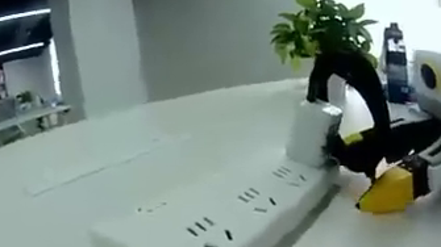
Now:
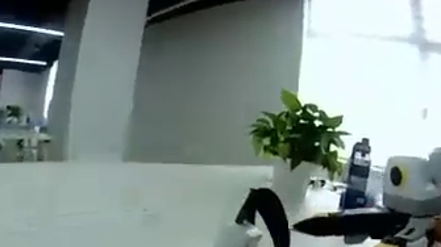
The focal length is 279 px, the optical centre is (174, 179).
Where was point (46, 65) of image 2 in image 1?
[44, 44]
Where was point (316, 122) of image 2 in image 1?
[337, 17]
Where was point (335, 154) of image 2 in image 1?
[365, 45]
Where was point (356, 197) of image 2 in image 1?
[399, 87]
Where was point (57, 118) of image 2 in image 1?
[70, 89]
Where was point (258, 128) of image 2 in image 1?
[279, 33]
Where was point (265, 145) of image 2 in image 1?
[290, 50]
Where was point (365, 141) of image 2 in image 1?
[393, 25]
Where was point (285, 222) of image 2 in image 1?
[376, 81]
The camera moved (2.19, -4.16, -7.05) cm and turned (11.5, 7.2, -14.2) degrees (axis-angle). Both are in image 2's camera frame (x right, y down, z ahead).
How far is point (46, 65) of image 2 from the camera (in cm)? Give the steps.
Match in image 1: (44, 44)
Lens distortion: too large to triangulate
Depth by eye ≈ 487.1 cm
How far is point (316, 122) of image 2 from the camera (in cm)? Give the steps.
Match in image 1: (337, 17)
Lens distortion: too large to triangulate
Depth by eye ≈ 87.9 cm
